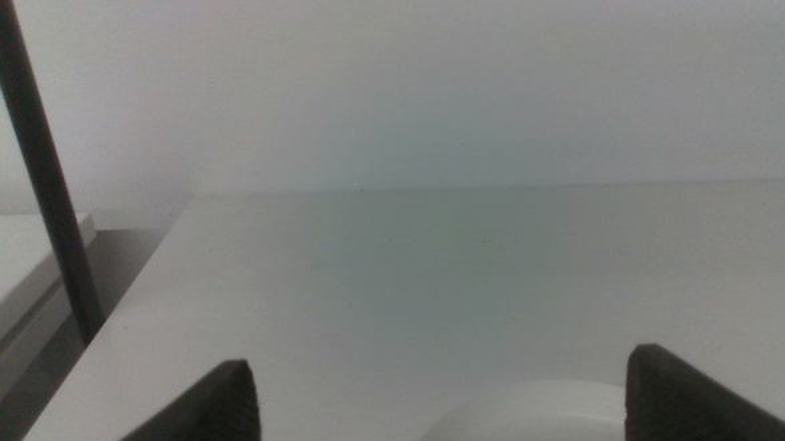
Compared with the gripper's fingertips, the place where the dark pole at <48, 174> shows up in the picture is higher.
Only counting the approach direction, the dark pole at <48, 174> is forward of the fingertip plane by 0.306 m.
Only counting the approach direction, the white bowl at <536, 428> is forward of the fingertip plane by 0.193 m.
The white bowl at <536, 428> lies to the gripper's right.
